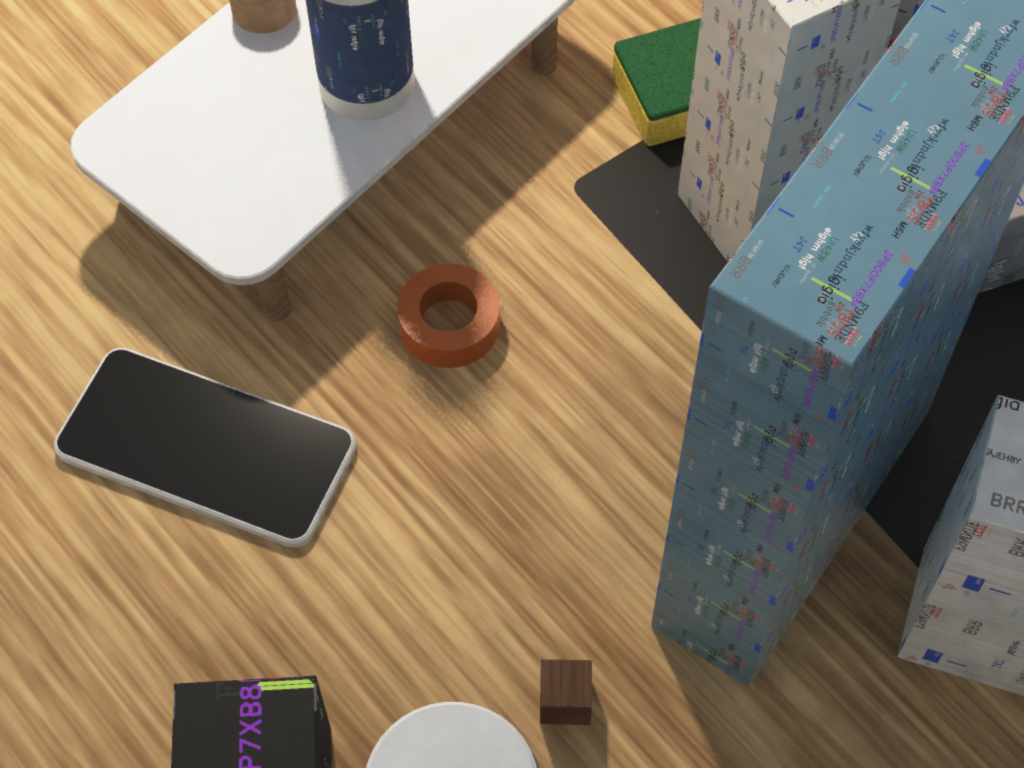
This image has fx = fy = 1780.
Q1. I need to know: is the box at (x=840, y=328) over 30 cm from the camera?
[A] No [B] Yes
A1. B

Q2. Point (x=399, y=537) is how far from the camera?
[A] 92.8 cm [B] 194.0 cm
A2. A

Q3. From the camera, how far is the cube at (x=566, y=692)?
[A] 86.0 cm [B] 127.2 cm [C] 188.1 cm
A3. A

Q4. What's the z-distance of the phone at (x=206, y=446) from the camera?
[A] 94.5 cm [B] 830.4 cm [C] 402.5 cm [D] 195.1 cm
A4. A

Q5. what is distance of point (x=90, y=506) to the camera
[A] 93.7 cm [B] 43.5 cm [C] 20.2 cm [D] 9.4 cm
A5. A

